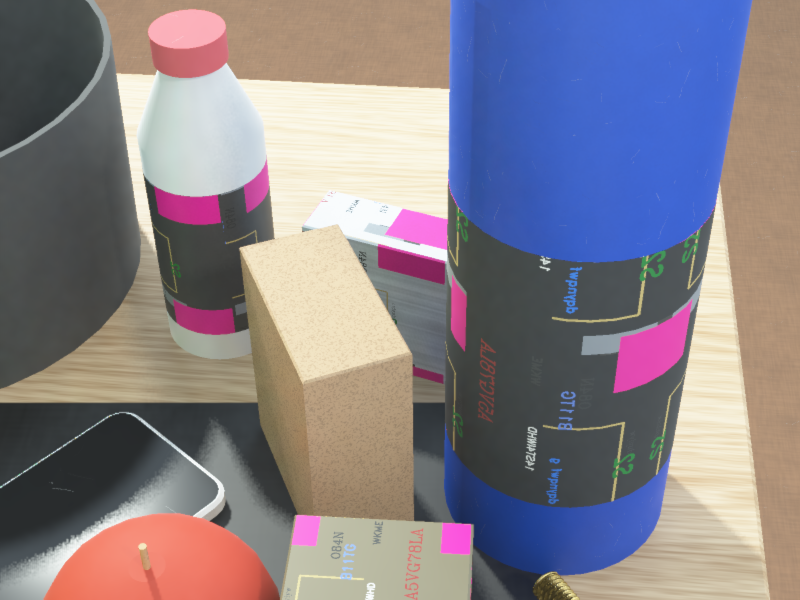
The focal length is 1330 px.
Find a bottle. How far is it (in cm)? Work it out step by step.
Position in the image: (203, 182)
Endpoints: (146, 190), (268, 178)
Span in pixels = √((268 - 146)² + (190 - 178)²) = 123 px
True span ≈ 5.0 cm
Distance from the camera = focal length × true span / span in pixels = 1330 × 5.0 / 123 = 54.1 cm
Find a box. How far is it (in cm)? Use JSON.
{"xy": [330, 378], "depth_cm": 45.2}
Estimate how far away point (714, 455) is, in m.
0.554
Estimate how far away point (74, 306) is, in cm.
59.3
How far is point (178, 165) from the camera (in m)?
0.531
